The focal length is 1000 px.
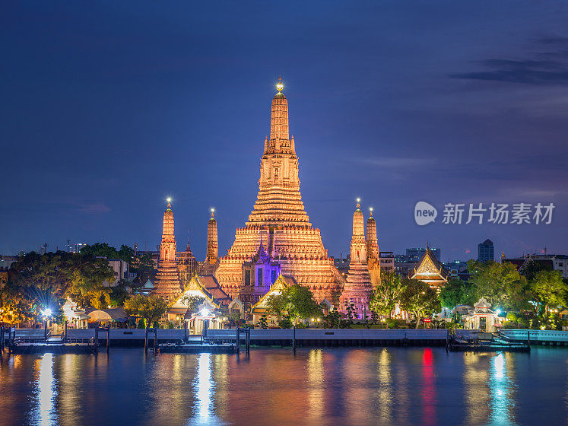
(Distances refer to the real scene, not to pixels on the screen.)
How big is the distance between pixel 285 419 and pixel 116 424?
10.9 metres

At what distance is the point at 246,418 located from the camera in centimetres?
6611

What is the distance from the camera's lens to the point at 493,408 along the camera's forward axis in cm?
7095

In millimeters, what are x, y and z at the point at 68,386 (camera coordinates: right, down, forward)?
(-16808, 13526, 77980)

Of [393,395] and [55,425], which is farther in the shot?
[393,395]

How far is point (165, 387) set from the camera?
78.3 metres

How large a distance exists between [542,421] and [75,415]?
3094 centimetres

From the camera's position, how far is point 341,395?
75.7 metres

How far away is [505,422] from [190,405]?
71.0 feet

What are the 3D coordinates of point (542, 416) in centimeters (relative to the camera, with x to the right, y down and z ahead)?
(1761, 1386, 6840)

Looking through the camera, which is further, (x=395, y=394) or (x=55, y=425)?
(x=395, y=394)

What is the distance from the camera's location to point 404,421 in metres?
65.7

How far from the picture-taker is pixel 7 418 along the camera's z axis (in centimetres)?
6491

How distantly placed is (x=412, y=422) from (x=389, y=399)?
28.4ft

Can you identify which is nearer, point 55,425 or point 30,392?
point 55,425

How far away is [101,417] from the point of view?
66.0 metres

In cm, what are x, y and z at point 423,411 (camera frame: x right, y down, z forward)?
(965, 1374, 6961)

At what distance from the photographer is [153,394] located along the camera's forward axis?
75.1 metres

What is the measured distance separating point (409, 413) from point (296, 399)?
9055mm

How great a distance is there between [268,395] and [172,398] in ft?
23.4

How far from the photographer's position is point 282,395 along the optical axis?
7487 centimetres
